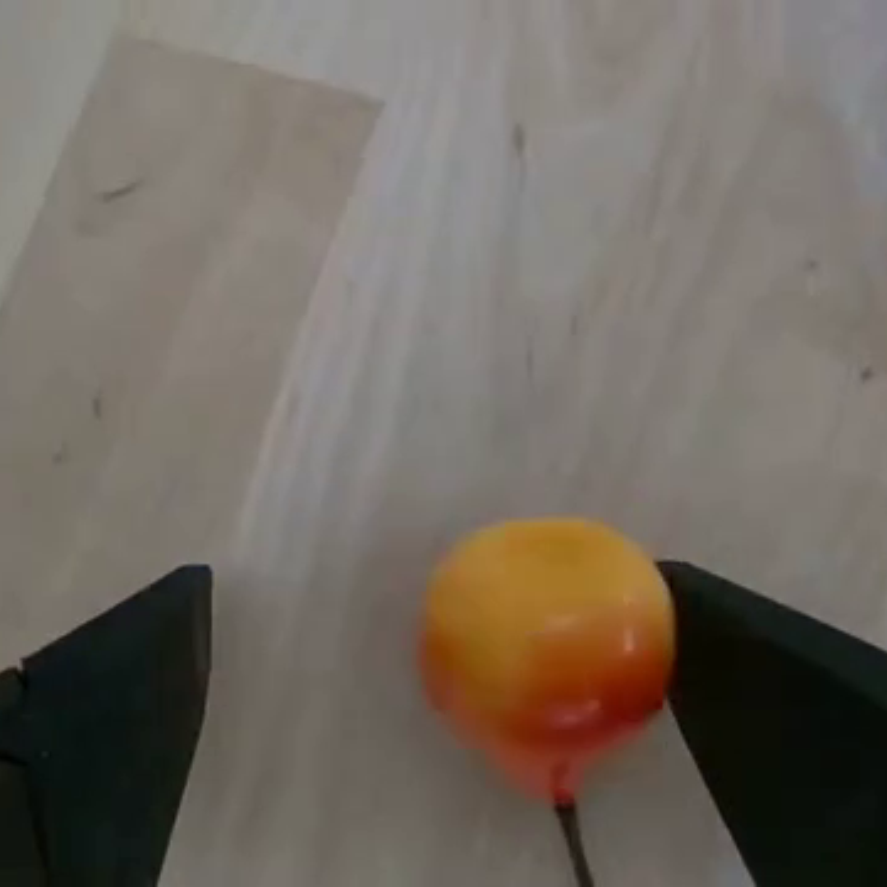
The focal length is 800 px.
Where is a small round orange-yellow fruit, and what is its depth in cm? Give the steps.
Pixel: (548, 644)
Edge pixels: (454, 547), (638, 726)
Span in pixels = √((638 - 454)² + (726 - 547)²) = 257 px
Real span ≈ 2.9 cm
Distance = focal length · real span / span in pixels = 800 · 2.9 / 257 = 9.0 cm
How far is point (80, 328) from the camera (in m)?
0.12
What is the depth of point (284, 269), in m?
0.13
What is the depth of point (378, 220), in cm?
12.6
